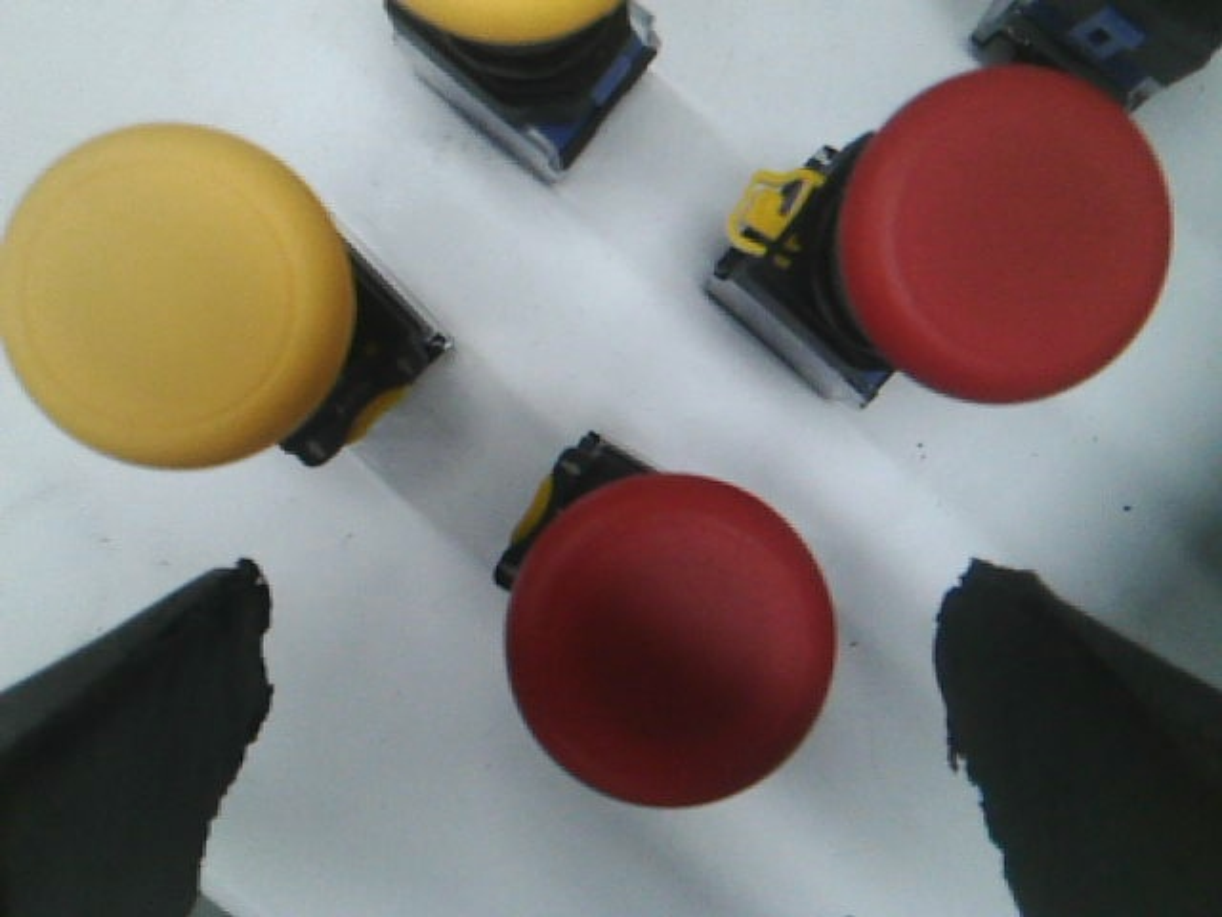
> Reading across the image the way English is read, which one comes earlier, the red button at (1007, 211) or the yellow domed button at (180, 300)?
the yellow domed button
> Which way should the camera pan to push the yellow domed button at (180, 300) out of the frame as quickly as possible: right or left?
right
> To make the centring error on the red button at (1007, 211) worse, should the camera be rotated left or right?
left
